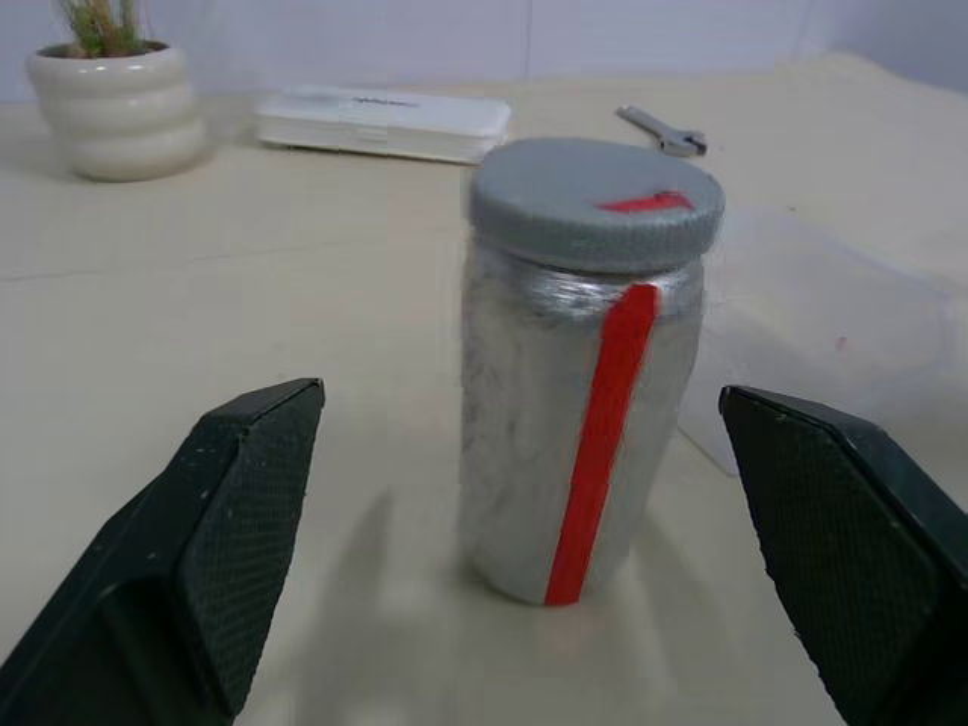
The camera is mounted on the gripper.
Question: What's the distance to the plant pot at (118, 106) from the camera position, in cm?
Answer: Roughly 36.3 cm from the viewpoint.

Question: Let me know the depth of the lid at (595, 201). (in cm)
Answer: The lid at (595, 201) sits about 10.8 cm away.

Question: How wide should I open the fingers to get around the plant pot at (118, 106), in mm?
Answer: Approximately 88 mm.

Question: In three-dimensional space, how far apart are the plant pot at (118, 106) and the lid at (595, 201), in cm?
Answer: Roughly 37.8 cm in a straight line.

